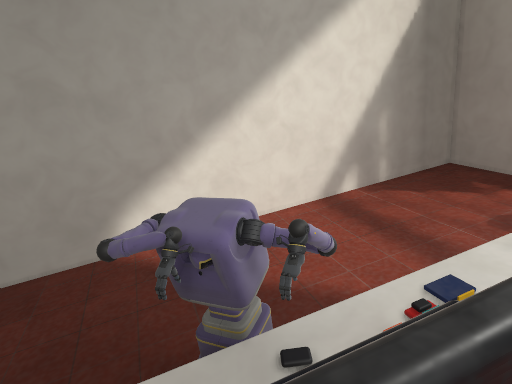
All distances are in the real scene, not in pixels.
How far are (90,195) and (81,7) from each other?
1824 millimetres

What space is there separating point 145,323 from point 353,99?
363.6cm

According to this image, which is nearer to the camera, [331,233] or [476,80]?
[331,233]

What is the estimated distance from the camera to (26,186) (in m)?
3.170

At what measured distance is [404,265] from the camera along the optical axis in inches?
109.55

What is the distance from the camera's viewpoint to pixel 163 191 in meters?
3.678

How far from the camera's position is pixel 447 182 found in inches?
175.74

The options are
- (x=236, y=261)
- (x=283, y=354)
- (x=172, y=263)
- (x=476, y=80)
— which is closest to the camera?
(x=283, y=354)

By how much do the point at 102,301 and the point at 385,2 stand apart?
4.754 meters

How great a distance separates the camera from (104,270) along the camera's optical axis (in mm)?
3395

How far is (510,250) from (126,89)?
11.098 ft

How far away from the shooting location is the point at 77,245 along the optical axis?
3491mm

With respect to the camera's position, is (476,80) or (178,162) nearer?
(178,162)

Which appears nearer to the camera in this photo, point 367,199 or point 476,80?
point 367,199

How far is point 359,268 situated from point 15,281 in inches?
139.06

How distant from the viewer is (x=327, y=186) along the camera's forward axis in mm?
4501

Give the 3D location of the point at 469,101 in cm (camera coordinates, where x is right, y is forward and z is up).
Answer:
(318.7, 472.1, 135.1)

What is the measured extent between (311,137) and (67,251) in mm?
3209

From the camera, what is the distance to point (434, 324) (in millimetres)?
258

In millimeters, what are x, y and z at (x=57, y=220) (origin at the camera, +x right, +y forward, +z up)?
(-2105, 3353, -302)

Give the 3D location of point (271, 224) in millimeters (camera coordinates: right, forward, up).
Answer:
(66, 1349, -139)

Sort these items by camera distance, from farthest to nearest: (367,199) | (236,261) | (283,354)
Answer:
(367,199)
(236,261)
(283,354)

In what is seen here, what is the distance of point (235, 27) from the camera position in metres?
3.491
